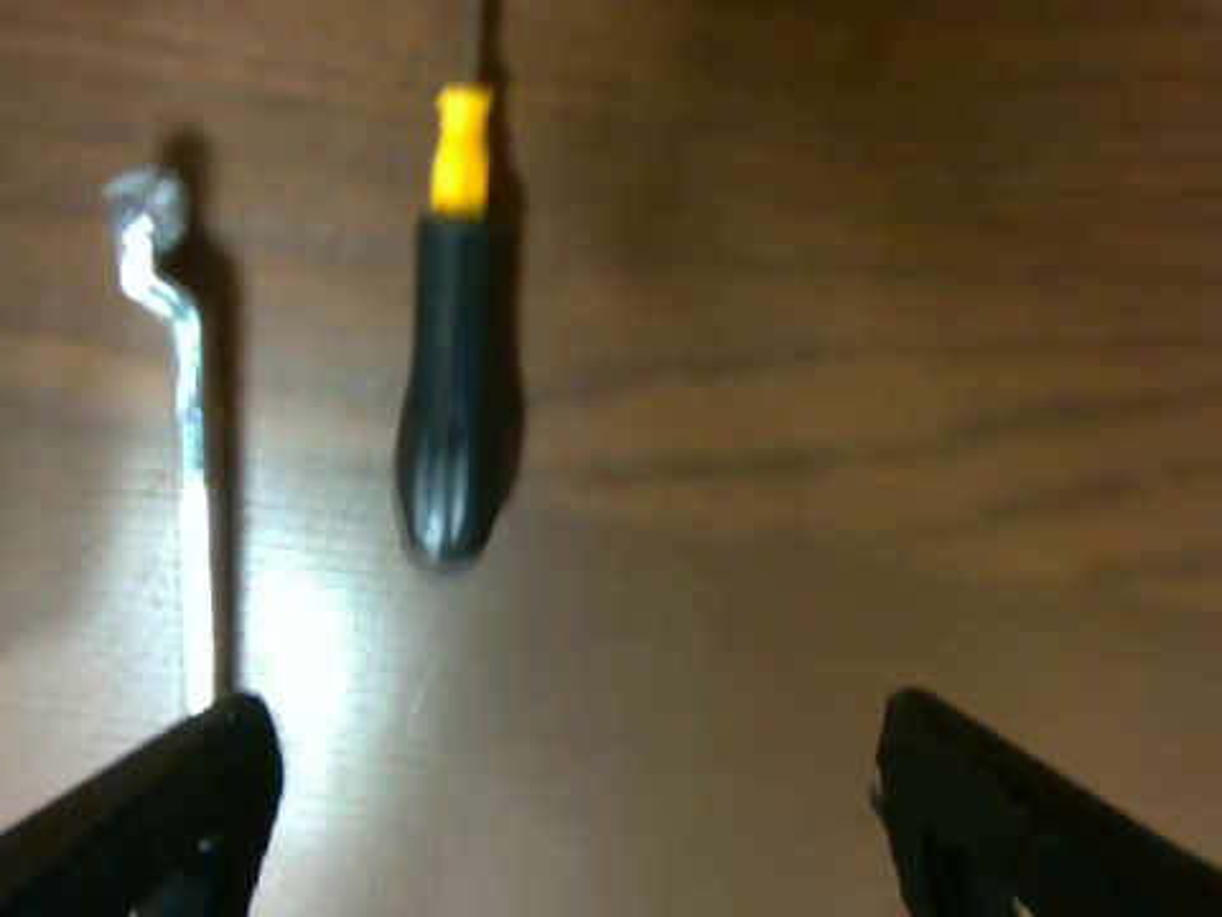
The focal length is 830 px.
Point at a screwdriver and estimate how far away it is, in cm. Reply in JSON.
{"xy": [449, 449], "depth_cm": 17.3}
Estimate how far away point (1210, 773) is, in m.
0.224
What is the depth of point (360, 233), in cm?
17.8
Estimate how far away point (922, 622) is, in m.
0.208
